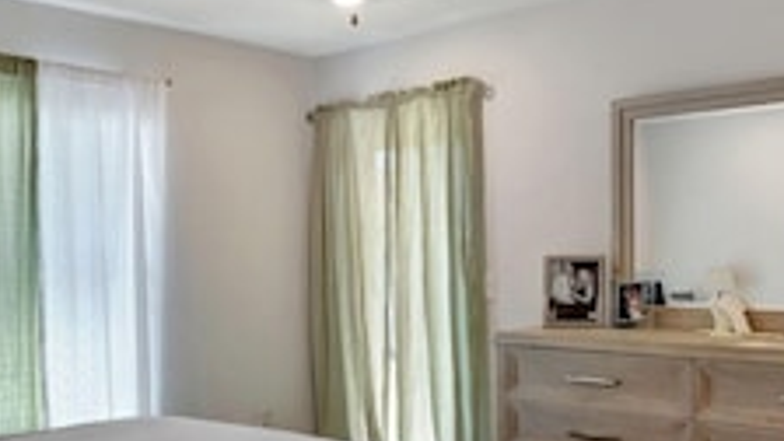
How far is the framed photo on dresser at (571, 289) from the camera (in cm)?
395.3
